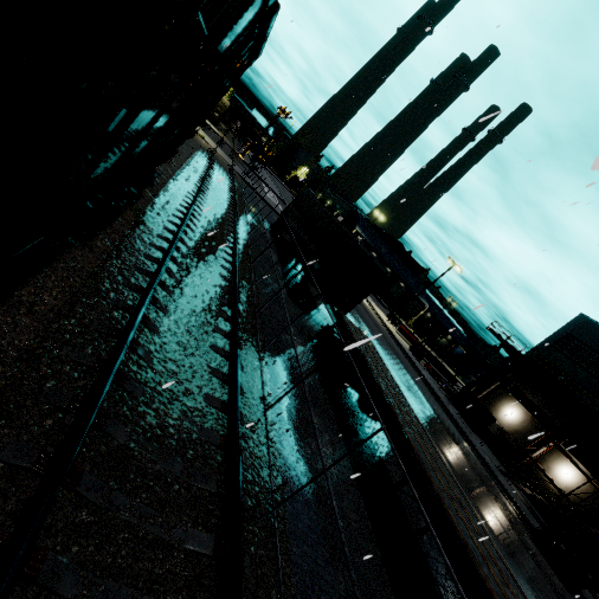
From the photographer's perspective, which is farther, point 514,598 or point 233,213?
point 233,213

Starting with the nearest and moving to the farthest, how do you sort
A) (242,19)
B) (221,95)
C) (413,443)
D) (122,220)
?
(242,19), (122,220), (413,443), (221,95)

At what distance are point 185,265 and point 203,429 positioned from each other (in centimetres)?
490

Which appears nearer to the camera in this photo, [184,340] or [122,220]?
[184,340]

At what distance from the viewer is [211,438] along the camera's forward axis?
537 centimetres

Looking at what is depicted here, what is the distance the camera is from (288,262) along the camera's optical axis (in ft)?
79.8

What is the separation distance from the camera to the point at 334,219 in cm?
2004

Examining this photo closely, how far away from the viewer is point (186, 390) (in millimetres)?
5774

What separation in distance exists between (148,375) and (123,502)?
74.7 inches

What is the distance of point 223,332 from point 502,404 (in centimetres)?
3960

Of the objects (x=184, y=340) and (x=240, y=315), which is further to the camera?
(x=240, y=315)

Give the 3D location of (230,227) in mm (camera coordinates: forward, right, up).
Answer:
(16078, -3020, 3061)

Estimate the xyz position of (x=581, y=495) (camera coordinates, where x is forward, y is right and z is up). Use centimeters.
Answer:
(3065, 2164, -1514)

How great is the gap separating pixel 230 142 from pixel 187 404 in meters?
59.7

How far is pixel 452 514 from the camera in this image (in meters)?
7.69

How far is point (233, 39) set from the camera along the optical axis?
5.38 metres

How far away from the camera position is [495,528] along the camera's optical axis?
52.0 ft

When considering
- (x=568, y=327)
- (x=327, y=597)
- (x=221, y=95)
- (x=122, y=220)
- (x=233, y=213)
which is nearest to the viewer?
(x=327, y=597)

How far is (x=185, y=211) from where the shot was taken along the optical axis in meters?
12.6

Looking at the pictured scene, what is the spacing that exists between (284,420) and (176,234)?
562cm

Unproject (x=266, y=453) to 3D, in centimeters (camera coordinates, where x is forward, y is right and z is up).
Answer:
(636, -57, -261)

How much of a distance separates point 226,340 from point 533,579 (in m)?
15.6

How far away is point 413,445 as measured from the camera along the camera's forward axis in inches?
357
